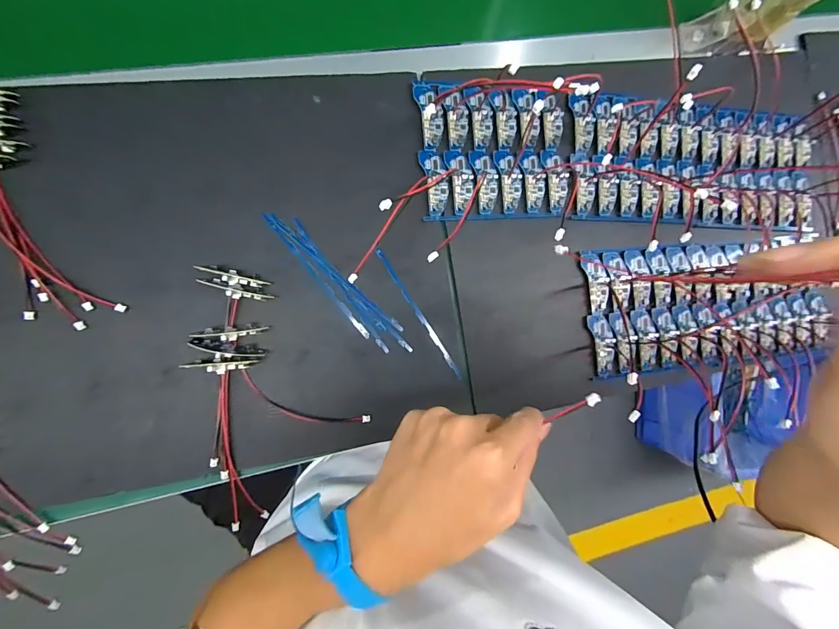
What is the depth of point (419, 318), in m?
0.379
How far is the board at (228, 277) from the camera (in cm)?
34.4
